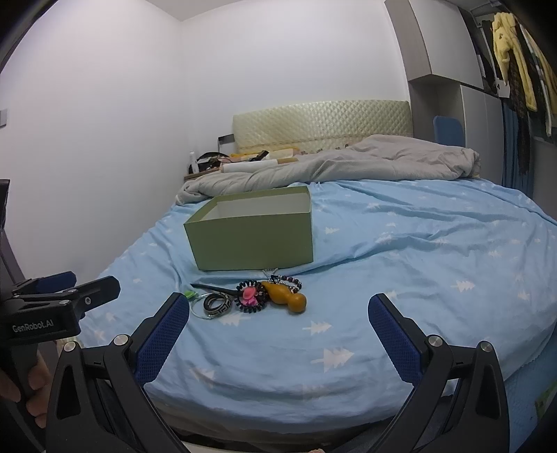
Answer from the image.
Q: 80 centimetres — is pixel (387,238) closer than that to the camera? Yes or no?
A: Yes
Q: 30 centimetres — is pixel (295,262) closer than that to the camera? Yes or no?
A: No
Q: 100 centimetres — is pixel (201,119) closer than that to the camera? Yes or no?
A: No
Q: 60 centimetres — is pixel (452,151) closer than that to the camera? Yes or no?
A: No
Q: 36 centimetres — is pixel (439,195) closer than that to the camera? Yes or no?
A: No
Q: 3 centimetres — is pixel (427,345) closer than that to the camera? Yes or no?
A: No
